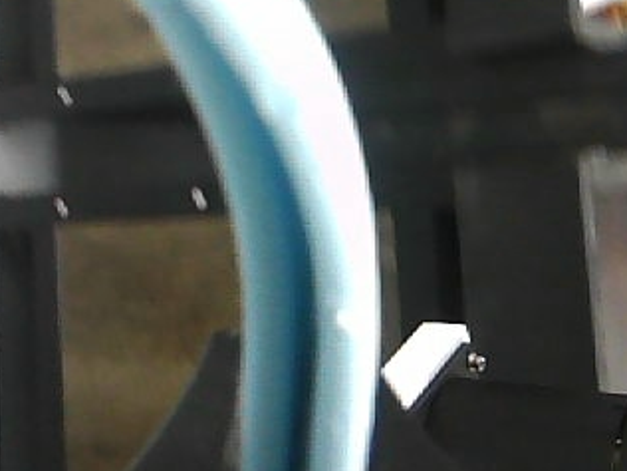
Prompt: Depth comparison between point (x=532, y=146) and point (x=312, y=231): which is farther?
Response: point (x=532, y=146)

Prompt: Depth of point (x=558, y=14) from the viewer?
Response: 76.9 centimeters

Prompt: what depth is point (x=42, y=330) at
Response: 121.4 centimeters

